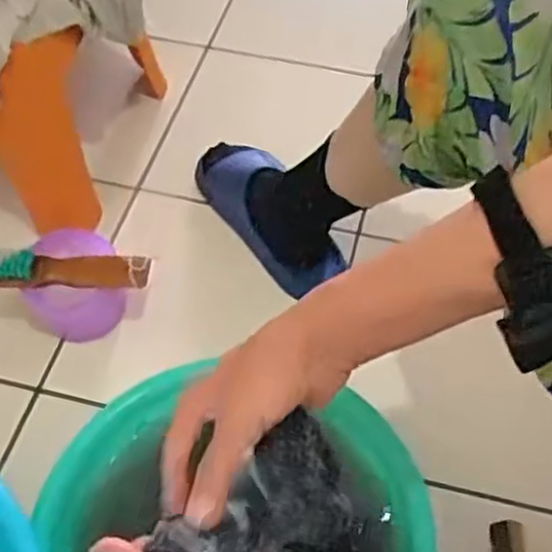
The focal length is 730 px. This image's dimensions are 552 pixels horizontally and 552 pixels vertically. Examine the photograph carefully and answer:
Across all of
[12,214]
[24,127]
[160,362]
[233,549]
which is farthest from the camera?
[12,214]

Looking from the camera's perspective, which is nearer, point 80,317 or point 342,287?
point 342,287

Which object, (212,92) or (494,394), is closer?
(494,394)

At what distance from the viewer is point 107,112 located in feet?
3.621

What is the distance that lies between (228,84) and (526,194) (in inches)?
34.92

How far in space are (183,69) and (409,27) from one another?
0.636 metres

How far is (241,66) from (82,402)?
59.2cm

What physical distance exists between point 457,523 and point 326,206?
14.63 inches

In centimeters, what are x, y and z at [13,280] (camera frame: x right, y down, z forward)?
(-27.8, 0.4, 79.1)

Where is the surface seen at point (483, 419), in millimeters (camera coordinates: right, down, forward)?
(261, 181, 899)

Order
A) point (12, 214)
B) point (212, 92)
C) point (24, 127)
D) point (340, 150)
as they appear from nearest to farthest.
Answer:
point (340, 150), point (24, 127), point (12, 214), point (212, 92)

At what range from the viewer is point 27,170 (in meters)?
0.852

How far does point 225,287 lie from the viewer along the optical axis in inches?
35.75

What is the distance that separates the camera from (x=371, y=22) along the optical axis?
1225 mm

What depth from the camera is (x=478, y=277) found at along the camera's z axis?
37.1cm

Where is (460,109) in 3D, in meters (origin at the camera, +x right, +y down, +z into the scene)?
(0.137, -0.124, 0.532)

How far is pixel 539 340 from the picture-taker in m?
0.410

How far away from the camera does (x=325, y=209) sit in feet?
2.738

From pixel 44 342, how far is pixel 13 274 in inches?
4.05

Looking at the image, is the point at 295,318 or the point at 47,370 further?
the point at 47,370

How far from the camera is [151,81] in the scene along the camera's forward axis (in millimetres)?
1052

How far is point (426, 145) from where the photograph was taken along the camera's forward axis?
0.591m

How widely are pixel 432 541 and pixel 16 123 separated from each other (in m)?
0.595
